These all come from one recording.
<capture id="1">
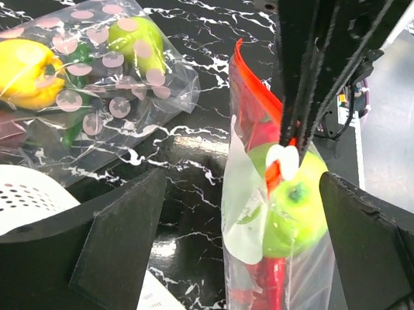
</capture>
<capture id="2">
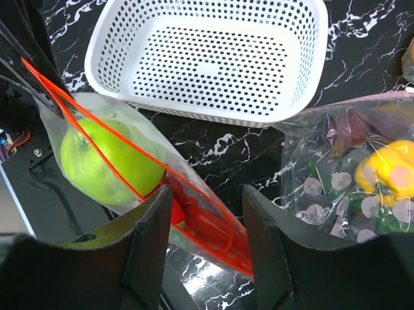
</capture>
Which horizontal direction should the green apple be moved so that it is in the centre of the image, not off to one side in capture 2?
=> right
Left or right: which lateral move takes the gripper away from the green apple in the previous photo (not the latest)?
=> right
